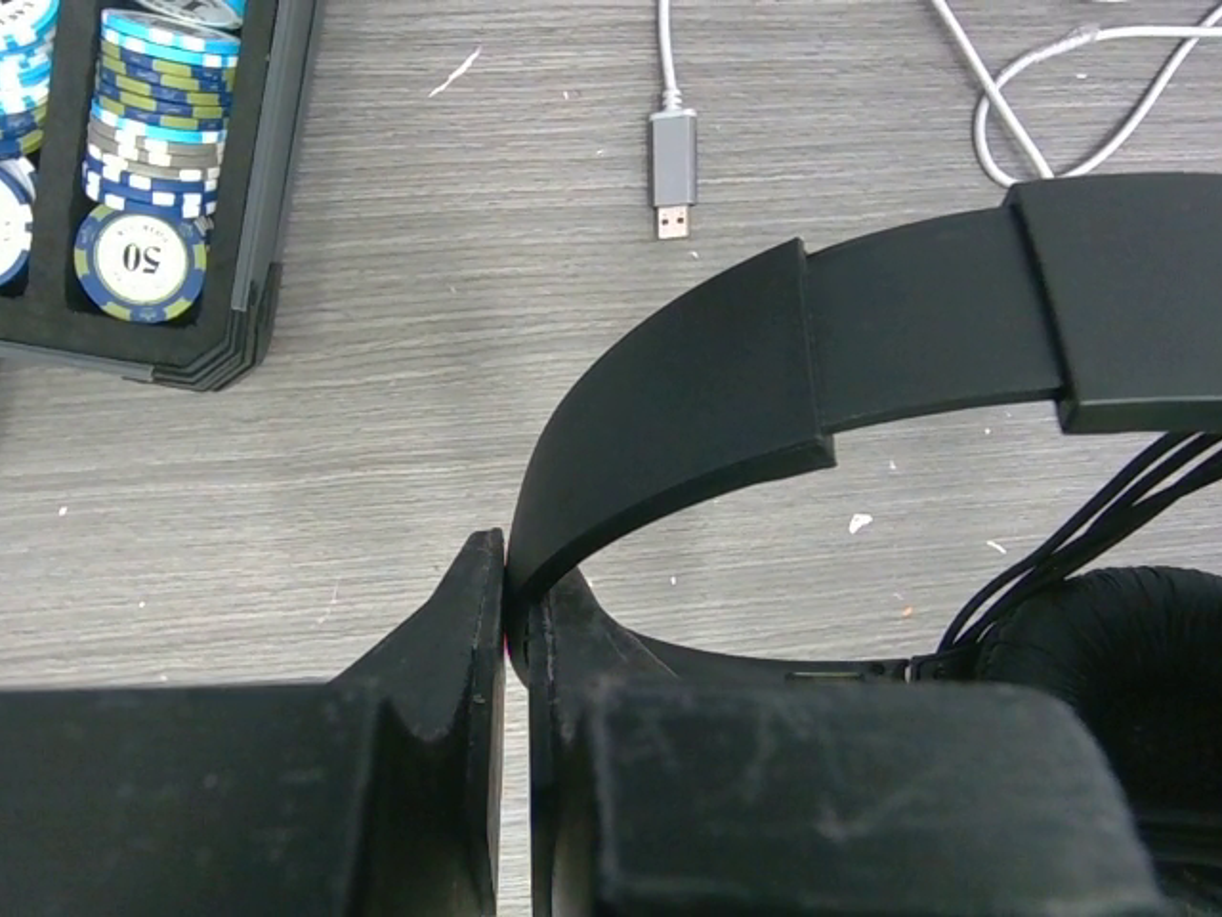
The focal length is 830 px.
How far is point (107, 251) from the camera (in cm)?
25.6
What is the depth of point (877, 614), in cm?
35.2
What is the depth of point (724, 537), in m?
0.340
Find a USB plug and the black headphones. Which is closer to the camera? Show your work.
USB plug: at (671, 123), depth ≈ 31.0 cm
Black headphones: at (1125, 297), depth ≈ 6.6 cm
Depths: 6.6 < 31.0
Answer: black headphones
